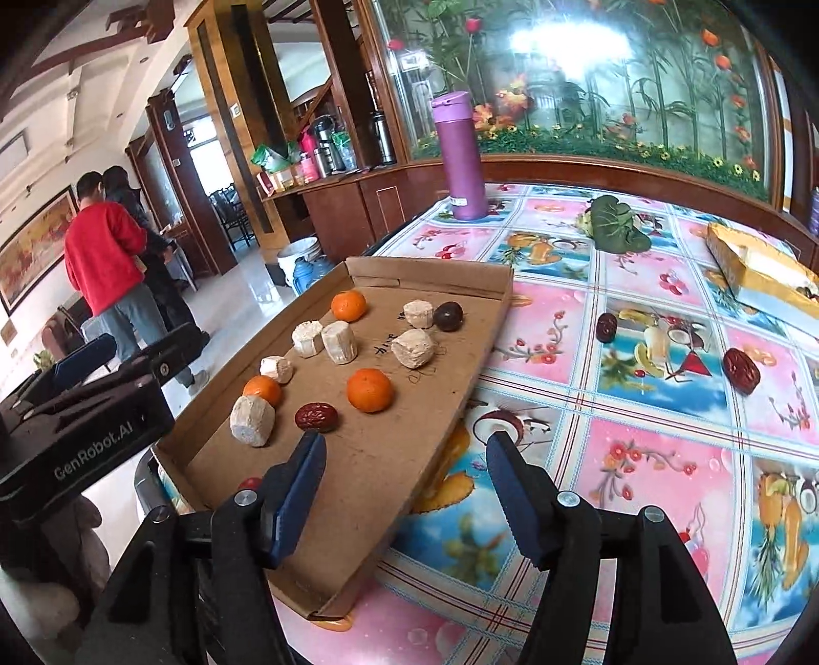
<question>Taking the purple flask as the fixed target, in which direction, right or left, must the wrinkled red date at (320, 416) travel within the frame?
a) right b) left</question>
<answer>a</answer>
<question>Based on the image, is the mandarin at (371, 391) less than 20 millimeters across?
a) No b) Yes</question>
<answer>a</answer>
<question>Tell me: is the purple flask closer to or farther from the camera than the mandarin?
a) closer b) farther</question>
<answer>b</answer>
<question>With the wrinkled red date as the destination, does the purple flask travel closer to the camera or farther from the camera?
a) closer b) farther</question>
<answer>a</answer>
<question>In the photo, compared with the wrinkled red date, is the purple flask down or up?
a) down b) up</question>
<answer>b</answer>
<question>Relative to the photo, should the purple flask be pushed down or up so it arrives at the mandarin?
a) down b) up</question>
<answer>a</answer>
